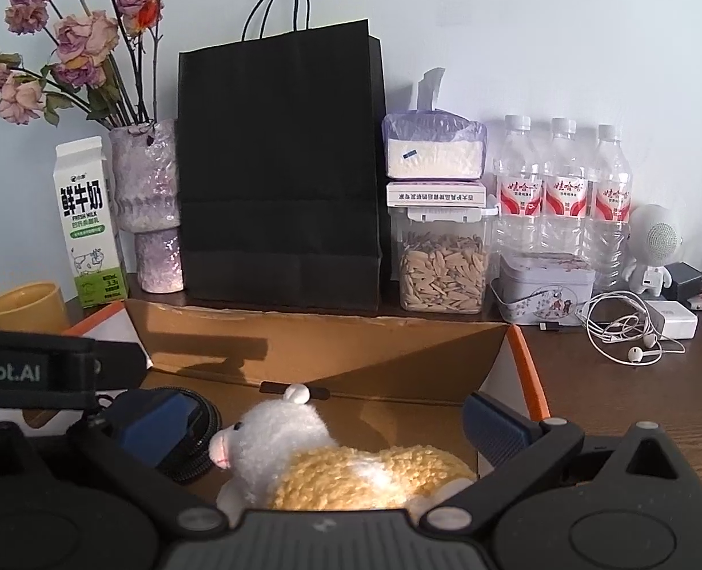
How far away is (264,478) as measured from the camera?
173 millimetres

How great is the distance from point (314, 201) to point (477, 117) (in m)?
0.240

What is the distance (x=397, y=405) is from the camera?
311 mm

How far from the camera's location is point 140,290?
0.573 meters

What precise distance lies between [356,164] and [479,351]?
0.246 metres

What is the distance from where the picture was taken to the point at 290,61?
0.430 m

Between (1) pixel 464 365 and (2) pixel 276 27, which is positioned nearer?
(1) pixel 464 365

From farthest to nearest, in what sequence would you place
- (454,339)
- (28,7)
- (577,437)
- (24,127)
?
1. (24,127)
2. (28,7)
3. (454,339)
4. (577,437)

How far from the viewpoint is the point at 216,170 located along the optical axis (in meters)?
0.487

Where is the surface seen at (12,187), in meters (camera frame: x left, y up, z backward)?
(0.744, 0.224, -0.702)

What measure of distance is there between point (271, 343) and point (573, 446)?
0.271 m

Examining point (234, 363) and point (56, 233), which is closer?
point (234, 363)

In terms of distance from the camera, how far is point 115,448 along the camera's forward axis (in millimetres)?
71

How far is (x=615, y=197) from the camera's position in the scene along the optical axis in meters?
0.448

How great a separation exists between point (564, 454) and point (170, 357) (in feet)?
1.142

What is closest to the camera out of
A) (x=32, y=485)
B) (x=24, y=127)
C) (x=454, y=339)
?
(x=32, y=485)

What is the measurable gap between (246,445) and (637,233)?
0.522 meters

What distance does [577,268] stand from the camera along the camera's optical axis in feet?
1.388

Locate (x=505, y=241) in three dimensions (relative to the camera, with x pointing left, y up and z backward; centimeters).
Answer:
(-18.8, 5.4, -49.4)

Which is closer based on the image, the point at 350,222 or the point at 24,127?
the point at 350,222

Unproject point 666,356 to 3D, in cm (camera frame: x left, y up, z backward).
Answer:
(-33.1, -7.2, -35.0)

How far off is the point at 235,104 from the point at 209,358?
11.87 inches

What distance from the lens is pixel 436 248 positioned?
0.451 meters
